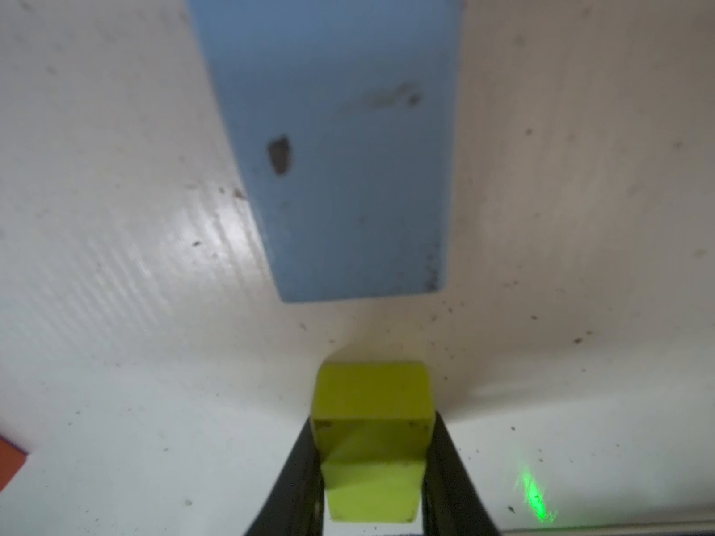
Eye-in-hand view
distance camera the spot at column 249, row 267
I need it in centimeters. I'd estimate 6.7 cm.
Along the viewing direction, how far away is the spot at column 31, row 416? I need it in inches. 3.6 in, roughly.
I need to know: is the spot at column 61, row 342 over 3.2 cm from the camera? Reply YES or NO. YES
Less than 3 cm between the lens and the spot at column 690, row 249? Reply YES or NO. NO
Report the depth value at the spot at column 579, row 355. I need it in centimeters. Depth: 8.4 cm.
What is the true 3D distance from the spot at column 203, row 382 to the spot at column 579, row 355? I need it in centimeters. My estimate is 10.7 cm.
